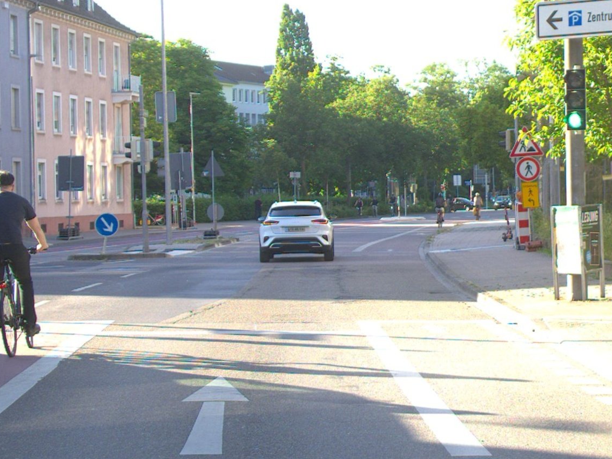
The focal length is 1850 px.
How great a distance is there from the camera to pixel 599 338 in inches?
791

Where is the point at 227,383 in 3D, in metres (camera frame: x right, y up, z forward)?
(-0.68, -1.31, 15.94)

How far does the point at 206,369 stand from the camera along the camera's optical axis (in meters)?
17.1

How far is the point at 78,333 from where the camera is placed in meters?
21.7

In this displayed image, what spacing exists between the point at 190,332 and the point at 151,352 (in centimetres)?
252

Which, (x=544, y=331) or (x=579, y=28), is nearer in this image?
(x=544, y=331)

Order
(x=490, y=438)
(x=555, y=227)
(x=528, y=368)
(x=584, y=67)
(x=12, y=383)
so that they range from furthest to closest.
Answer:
(x=555, y=227) → (x=584, y=67) → (x=528, y=368) → (x=12, y=383) → (x=490, y=438)

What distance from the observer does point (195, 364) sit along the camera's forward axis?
1778cm

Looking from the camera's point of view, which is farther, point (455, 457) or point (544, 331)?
point (544, 331)

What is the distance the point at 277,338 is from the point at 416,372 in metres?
4.24

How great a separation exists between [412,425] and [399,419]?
40cm

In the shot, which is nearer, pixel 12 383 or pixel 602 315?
pixel 12 383

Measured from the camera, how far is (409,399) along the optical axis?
14499 millimetres

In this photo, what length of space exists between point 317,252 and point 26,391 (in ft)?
96.7

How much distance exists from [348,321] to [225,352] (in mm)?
5299

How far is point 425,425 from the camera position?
42.3ft

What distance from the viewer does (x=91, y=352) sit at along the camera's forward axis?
62.3 feet

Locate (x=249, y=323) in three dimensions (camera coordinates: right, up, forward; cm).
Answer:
(-72, -119, 2383)

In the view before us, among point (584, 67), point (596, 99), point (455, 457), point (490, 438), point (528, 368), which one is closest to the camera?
point (455, 457)

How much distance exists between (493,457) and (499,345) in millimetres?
8704

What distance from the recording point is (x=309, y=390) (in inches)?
605

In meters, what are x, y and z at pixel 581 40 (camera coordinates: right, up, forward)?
(3.63, 2.48, 24.29)

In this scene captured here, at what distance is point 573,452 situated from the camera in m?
11.6
